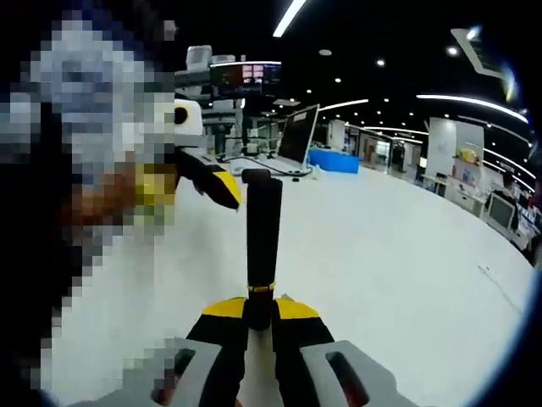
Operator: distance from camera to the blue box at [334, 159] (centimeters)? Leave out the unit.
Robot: 77.9
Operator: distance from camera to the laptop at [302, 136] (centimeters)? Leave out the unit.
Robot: 63.7
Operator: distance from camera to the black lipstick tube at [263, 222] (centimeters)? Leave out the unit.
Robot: 8.0
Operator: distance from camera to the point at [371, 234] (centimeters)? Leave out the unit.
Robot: 25.0
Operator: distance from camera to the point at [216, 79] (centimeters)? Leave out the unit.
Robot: 125.7
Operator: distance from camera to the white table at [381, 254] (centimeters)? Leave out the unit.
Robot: 19.8
